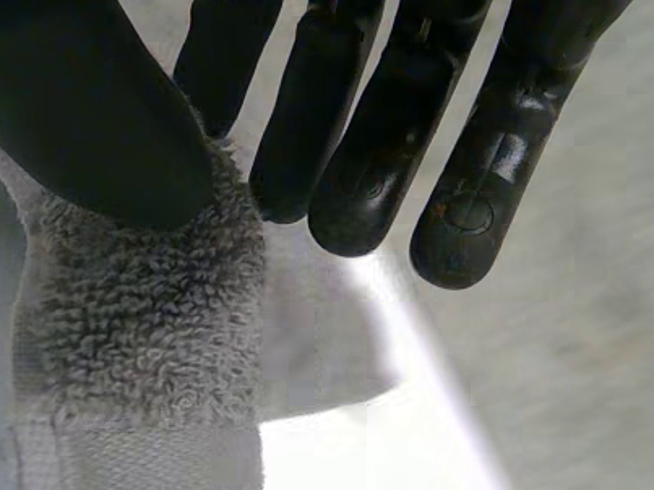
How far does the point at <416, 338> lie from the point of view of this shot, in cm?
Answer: About 55.5 cm
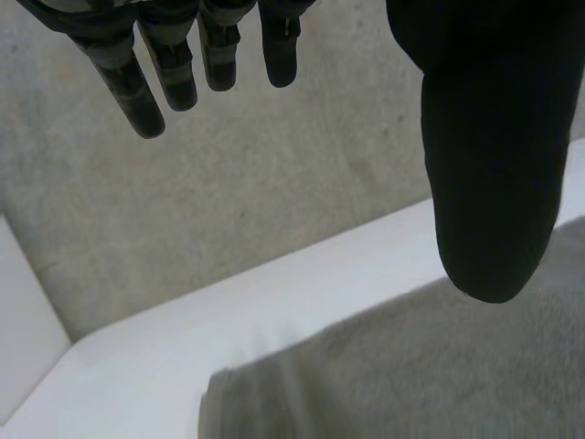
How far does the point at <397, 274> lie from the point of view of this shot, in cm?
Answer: About 42.5 cm
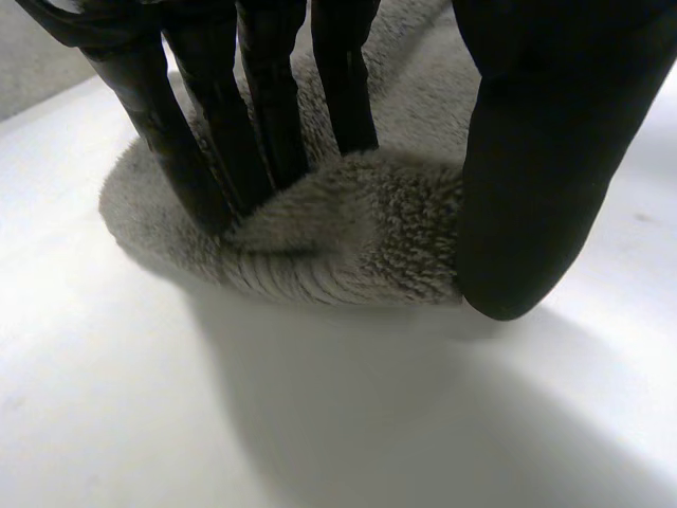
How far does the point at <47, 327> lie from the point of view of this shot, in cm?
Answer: About 26.8 cm
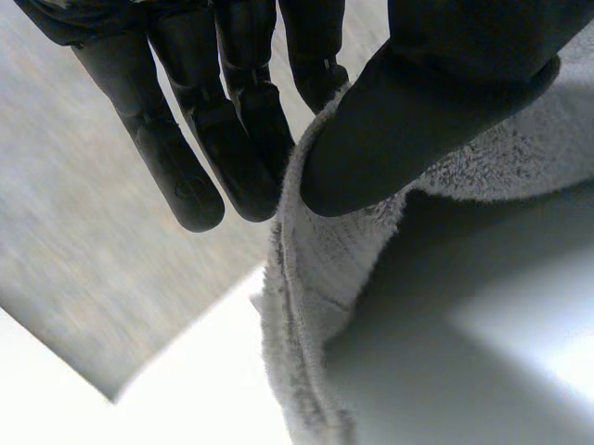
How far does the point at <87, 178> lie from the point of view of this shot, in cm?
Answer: About 53.2 cm
